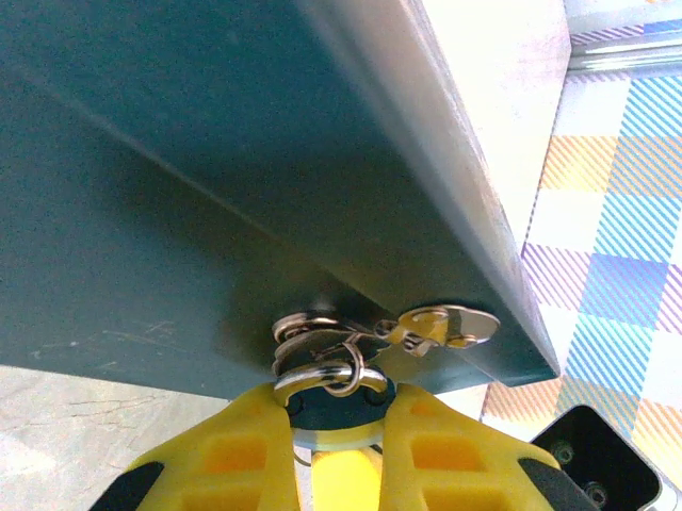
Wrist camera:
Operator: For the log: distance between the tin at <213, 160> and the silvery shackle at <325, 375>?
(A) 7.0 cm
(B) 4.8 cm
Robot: B
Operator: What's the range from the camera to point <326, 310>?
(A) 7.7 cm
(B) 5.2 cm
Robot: A
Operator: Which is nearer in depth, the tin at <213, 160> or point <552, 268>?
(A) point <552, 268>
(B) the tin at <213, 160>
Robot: B
